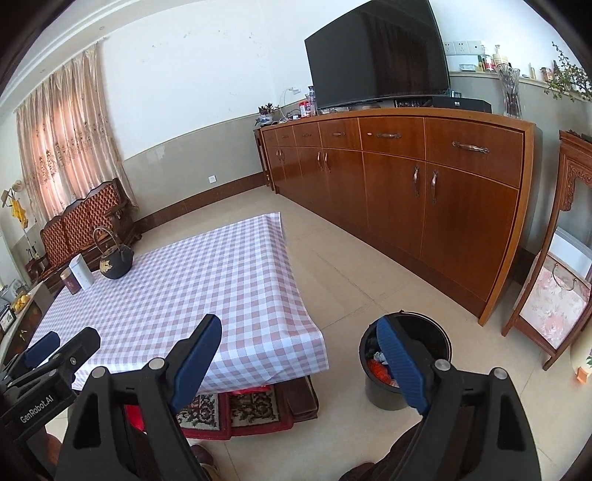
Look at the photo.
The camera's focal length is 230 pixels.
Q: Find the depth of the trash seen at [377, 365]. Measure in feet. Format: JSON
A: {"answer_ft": 1.9}
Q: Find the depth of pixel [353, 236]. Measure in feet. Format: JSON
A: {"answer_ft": 4.7}
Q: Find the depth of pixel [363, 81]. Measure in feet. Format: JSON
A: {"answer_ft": 3.4}
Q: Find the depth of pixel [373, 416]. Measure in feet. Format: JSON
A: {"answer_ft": 1.8}
